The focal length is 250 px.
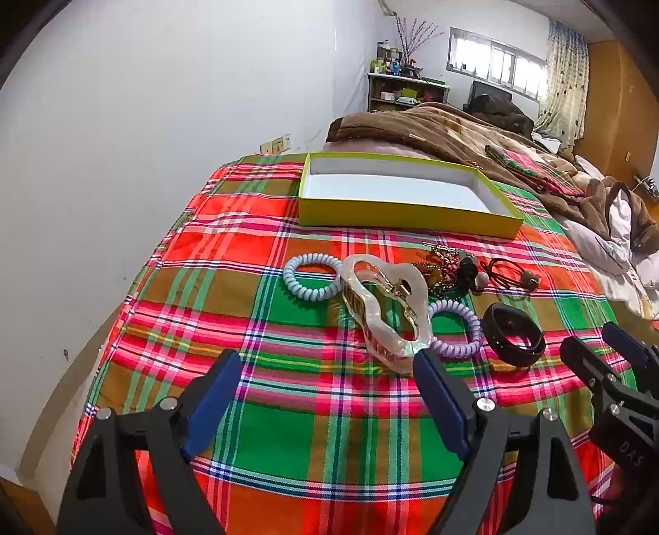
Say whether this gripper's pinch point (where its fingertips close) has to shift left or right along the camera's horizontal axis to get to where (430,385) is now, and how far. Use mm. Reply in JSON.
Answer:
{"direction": "right", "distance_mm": 42}

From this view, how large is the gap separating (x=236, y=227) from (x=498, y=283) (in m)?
0.274

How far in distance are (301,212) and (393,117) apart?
20.80 inches

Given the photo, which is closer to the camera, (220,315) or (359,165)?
(220,315)

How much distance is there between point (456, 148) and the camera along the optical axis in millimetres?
557

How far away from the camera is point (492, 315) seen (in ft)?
0.516

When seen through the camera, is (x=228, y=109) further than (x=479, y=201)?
Yes

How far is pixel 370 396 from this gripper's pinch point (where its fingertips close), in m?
0.046

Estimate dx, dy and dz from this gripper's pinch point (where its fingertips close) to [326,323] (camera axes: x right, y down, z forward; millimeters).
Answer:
(1, -5, 52)

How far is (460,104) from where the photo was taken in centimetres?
177.7

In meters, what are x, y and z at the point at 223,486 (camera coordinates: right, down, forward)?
(-0.057, 0.115, 0.100)

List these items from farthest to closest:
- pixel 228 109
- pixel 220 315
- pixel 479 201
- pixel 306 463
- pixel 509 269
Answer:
pixel 228 109, pixel 479 201, pixel 509 269, pixel 220 315, pixel 306 463

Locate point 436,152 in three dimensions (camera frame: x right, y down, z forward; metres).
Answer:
(0.252, -0.298, 0.480)

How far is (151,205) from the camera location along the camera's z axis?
2.312 feet

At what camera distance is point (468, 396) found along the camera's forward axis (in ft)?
0.234

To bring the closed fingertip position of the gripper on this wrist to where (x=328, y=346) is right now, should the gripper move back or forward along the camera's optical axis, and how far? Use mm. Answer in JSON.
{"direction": "forward", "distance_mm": 39}

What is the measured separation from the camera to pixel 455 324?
17.9 cm

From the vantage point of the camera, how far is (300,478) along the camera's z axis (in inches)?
4.25

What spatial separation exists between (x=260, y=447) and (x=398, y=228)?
9.36 inches

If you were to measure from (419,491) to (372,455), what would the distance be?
0.037 meters

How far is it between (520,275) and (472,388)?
152 mm

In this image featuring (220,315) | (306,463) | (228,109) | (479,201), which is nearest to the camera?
(306,463)

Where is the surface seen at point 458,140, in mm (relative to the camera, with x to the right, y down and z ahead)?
(417, -447, 621)

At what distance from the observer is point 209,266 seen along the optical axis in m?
0.214

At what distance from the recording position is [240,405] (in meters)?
0.135

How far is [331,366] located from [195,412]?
0.104 metres

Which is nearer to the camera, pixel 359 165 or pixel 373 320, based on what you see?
pixel 373 320
